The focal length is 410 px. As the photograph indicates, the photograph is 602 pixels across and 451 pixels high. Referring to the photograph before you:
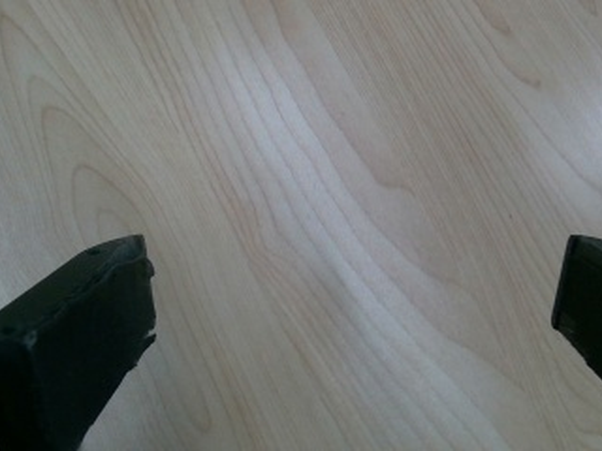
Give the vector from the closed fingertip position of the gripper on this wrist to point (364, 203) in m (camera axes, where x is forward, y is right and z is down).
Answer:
(0.080, 0.016, -0.017)

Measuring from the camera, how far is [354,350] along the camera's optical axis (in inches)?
7.18

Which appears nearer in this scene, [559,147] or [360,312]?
[360,312]

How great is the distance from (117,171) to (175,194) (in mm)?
26

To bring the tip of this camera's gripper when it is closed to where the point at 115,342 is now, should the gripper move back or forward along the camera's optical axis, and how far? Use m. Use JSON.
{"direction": "back", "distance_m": 0.035}

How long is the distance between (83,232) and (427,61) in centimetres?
18.1

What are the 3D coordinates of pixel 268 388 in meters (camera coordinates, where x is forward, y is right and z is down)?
(0.176, -0.014, 0.070)

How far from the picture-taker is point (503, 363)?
19.0 centimetres

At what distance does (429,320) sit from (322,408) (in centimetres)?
6.3

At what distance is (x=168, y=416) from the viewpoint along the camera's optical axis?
0.170m

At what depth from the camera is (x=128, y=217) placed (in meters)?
0.178

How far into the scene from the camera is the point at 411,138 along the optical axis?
0.652 ft

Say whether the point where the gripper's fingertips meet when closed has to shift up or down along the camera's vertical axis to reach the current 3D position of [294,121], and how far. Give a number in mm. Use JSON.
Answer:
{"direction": "up", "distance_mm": 56}

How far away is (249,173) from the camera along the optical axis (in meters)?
0.187

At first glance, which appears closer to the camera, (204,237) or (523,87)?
(204,237)

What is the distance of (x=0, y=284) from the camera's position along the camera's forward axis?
0.169 metres

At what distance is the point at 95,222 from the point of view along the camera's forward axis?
0.579 ft

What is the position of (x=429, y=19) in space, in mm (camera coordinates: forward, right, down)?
(209, 67, -107)

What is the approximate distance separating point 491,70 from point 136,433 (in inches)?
9.40

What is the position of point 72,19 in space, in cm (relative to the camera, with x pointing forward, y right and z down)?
(18.7, -10.2, -9.2)

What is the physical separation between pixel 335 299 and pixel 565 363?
119 millimetres

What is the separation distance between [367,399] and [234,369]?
0.060 m

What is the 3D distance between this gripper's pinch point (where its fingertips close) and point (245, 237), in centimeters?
8.1

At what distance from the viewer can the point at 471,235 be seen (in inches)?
7.71

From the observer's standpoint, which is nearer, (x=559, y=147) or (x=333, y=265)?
(x=333, y=265)
